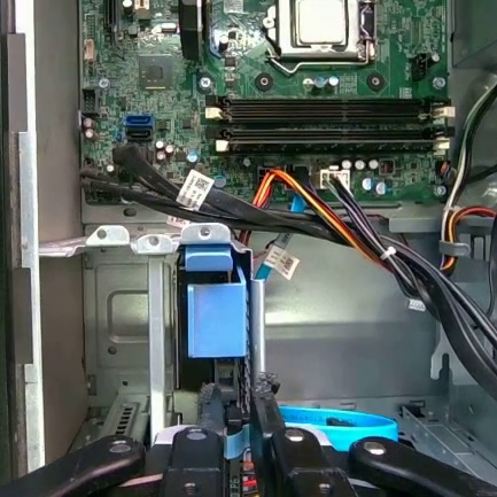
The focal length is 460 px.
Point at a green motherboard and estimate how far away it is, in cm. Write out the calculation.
Pixel: (137, 72)
Edge pixels: (83, 75), (447, 75)
Size in the image = 447 - 83 = 364 px
Actual size ~ 24.3 cm
Distance = focal length * actual size / size in the image = 460 * 24.3 / 364 = 30.7 cm
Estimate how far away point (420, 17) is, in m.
0.30
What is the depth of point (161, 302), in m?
0.16
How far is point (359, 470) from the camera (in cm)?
10.3
